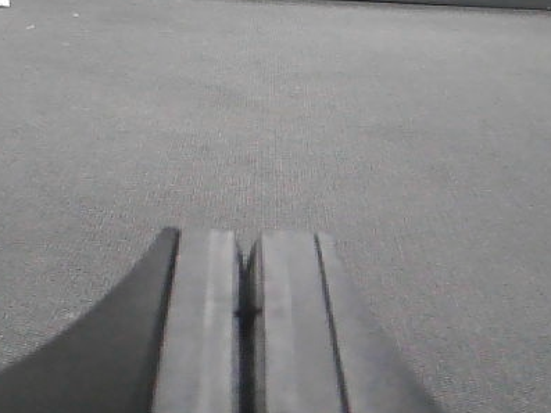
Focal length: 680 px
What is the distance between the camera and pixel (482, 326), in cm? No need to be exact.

Pixel (482, 326) sits about 34 cm away.

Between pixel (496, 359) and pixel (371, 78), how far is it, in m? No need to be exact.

~0.38 m

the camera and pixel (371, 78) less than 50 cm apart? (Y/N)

N

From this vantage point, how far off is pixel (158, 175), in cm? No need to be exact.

45 cm, roughly.

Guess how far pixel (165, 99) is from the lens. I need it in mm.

About 567 mm from the camera.

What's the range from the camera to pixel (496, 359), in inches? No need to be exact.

Roughly 13 in from the viewpoint.

